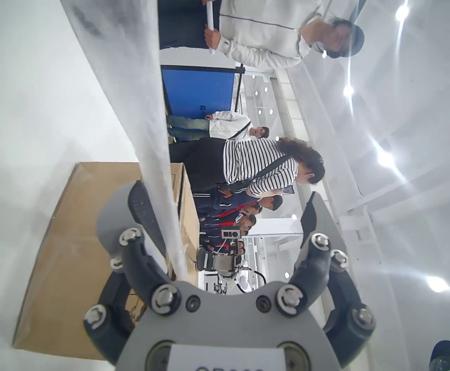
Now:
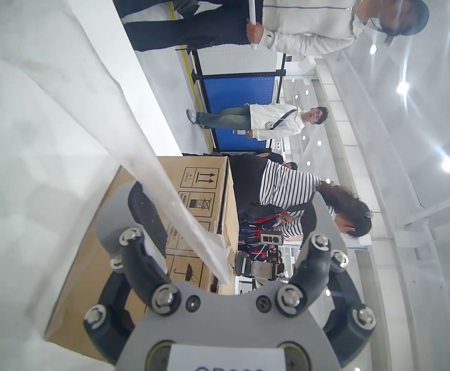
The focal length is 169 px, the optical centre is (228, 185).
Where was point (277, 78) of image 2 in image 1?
[237, 74]
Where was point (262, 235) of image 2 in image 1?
[222, 231]
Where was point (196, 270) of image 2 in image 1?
hidden
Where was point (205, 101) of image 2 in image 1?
[164, 93]
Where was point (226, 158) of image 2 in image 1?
[182, 164]
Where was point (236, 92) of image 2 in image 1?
[197, 86]
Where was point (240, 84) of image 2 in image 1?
[201, 78]
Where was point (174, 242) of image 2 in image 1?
hidden
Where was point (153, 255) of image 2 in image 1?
on the gripper
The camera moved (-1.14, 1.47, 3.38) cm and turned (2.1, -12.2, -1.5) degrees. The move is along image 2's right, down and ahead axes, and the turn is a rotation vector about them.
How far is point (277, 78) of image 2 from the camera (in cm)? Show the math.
In image 1: (237, 74)
Lens distortion: small
Without the rotation = (237, 74) rotated by (-2.1, 12.2, 1.5) degrees = (276, 80)
Disparity in y = 80 − 78 = 2 px, too small to triangulate
Depth ≈ 206.9 cm
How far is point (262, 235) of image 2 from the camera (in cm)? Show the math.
In image 1: (222, 231)
Lens distortion: small
Without the rotation = (222, 231) rotated by (-2.1, 12.2, 1.5) degrees = (257, 239)
Disparity in x = 257 − 262 = -5 px, too small to triangulate
Depth ≈ 49.9 cm
